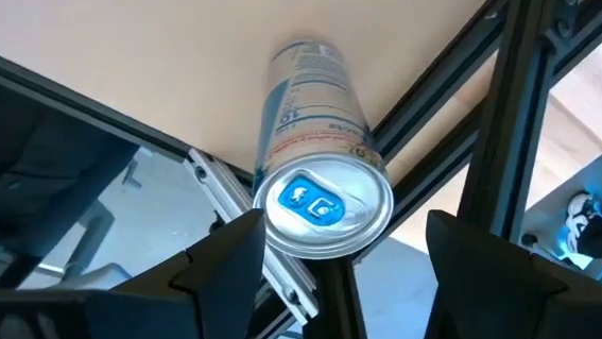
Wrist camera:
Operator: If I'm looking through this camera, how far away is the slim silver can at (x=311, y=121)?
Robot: 13 cm
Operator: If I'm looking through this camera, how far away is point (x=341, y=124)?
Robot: 13 cm
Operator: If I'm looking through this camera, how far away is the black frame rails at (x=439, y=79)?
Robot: 22 cm
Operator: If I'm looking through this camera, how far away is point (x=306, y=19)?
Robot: 19 cm
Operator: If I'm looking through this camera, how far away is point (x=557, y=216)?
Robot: 122 cm
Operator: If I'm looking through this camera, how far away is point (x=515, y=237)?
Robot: 14 cm
